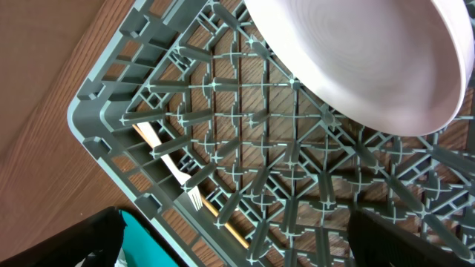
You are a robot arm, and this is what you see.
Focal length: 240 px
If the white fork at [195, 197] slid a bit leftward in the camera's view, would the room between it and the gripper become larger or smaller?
larger
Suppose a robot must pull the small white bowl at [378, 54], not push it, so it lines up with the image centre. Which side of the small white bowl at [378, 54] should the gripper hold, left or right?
left
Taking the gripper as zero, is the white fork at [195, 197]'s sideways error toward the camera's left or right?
left
